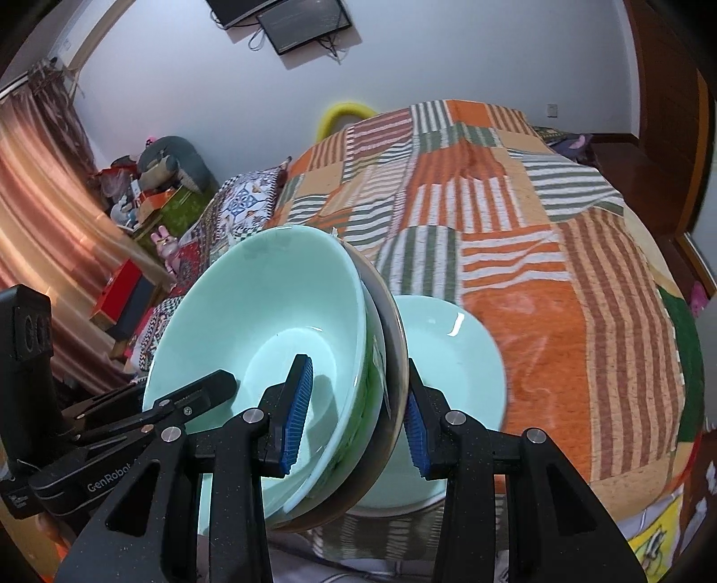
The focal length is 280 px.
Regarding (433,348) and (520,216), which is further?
(520,216)

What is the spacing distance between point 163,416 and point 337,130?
157.4 centimetres

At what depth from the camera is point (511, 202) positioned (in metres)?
0.303

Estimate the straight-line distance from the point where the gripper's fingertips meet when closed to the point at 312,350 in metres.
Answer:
0.029

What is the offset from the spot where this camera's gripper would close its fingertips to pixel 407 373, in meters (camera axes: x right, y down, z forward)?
(0.019, -0.010, -0.036)

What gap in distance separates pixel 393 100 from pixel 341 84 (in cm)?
29.0

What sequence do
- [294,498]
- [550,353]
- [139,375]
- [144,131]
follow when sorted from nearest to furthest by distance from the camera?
[294,498], [550,353], [139,375], [144,131]

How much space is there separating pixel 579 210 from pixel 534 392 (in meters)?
0.239

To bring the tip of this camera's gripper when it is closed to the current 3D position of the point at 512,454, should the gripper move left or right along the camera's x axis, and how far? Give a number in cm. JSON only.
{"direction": "right", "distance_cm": 4.7}

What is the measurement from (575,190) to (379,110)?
1.319m

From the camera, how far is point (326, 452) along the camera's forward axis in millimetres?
72

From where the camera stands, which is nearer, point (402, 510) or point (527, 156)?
point (402, 510)

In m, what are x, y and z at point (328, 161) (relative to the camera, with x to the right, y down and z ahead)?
(-0.064, -0.383, 0.713)

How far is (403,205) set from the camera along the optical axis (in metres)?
0.386

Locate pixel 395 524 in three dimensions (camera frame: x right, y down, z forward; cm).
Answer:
(3.2, 16.4, 14.9)

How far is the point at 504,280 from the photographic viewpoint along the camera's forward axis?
24.1cm

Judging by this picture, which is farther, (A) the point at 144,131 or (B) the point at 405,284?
(A) the point at 144,131

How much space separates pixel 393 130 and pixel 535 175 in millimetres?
457

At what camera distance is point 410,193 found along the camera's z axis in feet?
1.298

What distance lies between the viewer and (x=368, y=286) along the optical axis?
11.3 centimetres

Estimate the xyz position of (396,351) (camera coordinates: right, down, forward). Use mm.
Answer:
(16, 19, 98)

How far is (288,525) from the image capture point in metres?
0.077

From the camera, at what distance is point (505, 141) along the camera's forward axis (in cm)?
45.5

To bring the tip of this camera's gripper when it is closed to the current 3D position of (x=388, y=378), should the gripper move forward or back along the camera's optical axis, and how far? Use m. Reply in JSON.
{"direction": "back", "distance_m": 0.035}

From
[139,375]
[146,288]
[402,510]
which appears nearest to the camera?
[402,510]

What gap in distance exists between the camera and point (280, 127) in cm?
132.5

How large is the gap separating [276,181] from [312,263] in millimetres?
765
